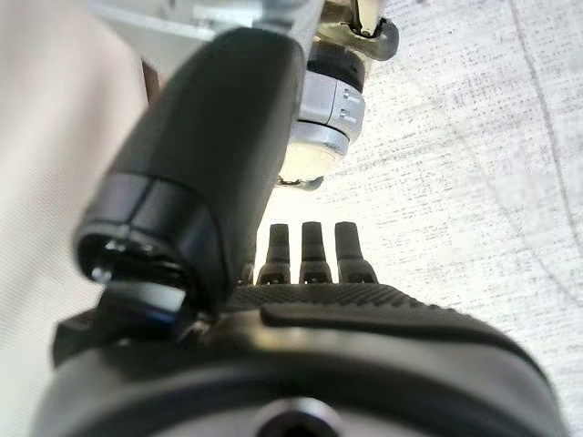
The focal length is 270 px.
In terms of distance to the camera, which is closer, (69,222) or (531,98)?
(69,222)

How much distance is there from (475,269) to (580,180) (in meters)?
0.231

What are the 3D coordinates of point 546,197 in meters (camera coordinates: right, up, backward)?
(0.488, 0.035, -0.481)

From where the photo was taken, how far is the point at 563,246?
1.573 ft

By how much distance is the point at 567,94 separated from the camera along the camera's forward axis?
18.22 inches

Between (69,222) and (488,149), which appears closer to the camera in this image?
(69,222)

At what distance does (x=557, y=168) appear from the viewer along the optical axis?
47.4cm

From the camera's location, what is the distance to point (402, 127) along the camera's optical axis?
0.522 metres

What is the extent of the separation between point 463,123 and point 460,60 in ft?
0.368

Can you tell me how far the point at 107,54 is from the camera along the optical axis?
1.230 feet

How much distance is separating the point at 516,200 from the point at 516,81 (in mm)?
210

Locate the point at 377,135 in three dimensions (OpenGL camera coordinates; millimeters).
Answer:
(209, 158, -532)

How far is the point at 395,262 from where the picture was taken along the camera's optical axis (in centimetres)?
54.0

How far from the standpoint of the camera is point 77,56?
34.2 cm

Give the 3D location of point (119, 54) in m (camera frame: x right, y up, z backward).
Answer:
(-0.213, 0.231, -0.392)

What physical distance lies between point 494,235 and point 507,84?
26.9 cm

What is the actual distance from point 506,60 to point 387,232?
36.4 cm

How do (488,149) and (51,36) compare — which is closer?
(51,36)

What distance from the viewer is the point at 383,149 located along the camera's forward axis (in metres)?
0.532

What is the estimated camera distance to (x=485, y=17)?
480 mm

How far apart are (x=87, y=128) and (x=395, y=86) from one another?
0.516m
